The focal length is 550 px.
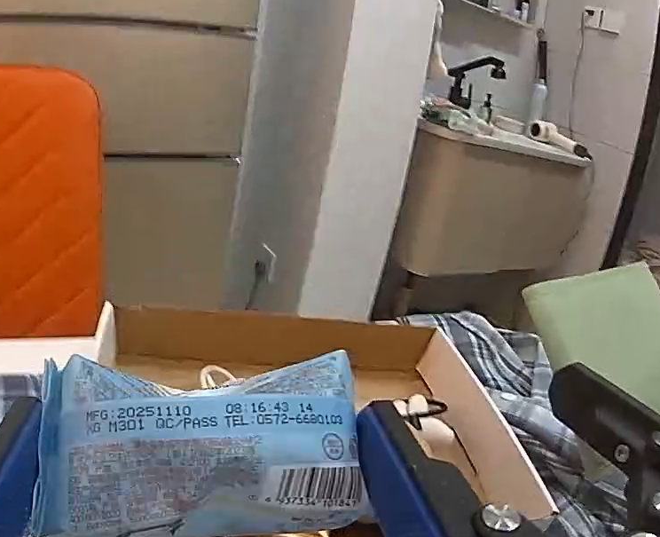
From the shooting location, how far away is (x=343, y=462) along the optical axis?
11.0 centimetres

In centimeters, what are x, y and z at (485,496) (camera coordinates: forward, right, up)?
(30.7, 10.2, -13.7)

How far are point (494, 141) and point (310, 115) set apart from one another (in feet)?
1.706

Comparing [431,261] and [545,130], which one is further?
[545,130]

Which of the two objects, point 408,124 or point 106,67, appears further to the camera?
point 408,124

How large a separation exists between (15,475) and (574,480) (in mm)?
336

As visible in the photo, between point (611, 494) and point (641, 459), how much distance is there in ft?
0.763

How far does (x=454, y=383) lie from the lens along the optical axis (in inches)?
14.43

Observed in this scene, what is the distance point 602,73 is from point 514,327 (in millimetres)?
1075

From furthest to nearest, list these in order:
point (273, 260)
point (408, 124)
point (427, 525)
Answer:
point (273, 260), point (408, 124), point (427, 525)

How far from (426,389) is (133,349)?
8.31 inches

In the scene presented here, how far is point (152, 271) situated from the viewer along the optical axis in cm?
103.6

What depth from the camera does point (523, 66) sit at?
6.548 feet

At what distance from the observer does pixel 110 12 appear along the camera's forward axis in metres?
0.789

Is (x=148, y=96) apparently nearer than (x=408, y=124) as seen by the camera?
Yes

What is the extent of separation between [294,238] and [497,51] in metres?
1.179

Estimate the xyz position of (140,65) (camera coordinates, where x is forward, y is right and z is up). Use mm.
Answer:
(854, -314, 355)

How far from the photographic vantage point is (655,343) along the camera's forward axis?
195 millimetres

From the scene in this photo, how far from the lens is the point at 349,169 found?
1.258 meters

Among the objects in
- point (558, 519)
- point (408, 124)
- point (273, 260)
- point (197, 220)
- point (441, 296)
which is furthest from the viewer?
point (441, 296)

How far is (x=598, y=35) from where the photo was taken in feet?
5.828

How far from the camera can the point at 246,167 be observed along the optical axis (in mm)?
1599

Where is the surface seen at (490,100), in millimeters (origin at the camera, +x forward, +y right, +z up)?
(1886, 611, 599)
